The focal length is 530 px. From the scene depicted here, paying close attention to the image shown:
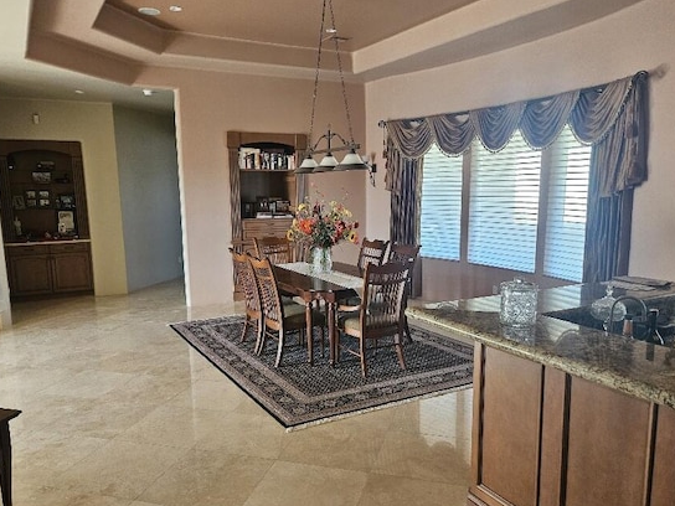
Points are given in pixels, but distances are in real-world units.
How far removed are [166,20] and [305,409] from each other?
13.8ft

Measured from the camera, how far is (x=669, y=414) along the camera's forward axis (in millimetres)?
1715

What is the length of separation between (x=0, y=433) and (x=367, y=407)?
2.31 metres

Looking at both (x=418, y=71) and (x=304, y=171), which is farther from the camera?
(x=418, y=71)

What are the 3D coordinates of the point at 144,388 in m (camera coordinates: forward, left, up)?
(4.19, 1.54, -1.09)

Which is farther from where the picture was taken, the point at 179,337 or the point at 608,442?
the point at 179,337

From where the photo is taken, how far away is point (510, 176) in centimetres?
606

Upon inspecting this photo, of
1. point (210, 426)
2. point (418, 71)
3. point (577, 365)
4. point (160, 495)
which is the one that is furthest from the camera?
point (418, 71)

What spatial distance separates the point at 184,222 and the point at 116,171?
1937mm

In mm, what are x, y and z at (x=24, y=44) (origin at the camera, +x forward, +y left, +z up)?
(4672, 2755, 1836)

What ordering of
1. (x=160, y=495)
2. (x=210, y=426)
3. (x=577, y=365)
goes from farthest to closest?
1. (x=210, y=426)
2. (x=160, y=495)
3. (x=577, y=365)

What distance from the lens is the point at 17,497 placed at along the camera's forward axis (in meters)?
2.69

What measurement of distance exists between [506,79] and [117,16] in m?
4.05

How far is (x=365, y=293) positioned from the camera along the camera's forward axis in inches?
163

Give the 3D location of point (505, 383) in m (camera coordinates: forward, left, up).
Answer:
(2.34, -0.74, -0.58)

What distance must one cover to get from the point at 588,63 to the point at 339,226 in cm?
271

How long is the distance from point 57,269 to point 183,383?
4686mm

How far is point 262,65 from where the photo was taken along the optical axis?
6.52 m

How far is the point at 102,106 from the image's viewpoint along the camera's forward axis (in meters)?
7.73

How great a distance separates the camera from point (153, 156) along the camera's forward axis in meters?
8.81

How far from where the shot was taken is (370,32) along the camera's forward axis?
20.2 ft

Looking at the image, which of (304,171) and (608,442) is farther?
(304,171)

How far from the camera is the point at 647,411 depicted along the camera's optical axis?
5.89ft
